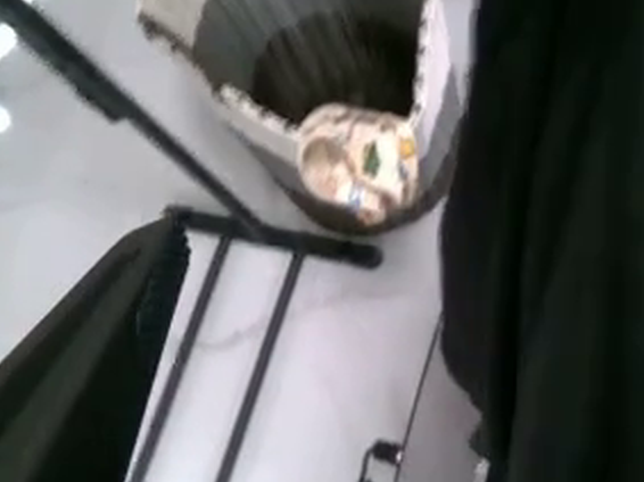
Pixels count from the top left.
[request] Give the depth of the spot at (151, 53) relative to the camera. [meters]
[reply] 1.544 m
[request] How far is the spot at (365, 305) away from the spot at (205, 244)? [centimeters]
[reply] 31.2 cm
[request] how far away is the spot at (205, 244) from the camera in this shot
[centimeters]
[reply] 133.1 cm
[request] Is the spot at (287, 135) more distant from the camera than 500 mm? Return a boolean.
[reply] true
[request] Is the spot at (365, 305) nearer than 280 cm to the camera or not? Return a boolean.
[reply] true
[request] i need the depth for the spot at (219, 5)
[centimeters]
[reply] 113.5 cm
